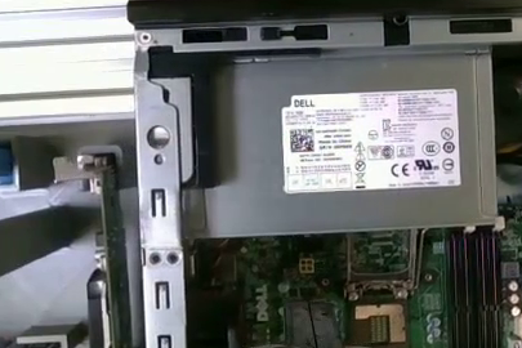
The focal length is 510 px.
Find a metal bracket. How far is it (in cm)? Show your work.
Pixel: (157, 116)
Endpoints: (140, 201), (181, 200)
Span in pixels = √((181 - 140)² + (201 - 200)²) = 41 px
True span ≈ 1.7 cm
Depth = focal length × true span / span in pixels = 510 × 1.7 / 41 = 21.1 cm
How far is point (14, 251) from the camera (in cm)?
28.7
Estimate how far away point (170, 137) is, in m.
0.208
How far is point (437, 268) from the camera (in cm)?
36.9
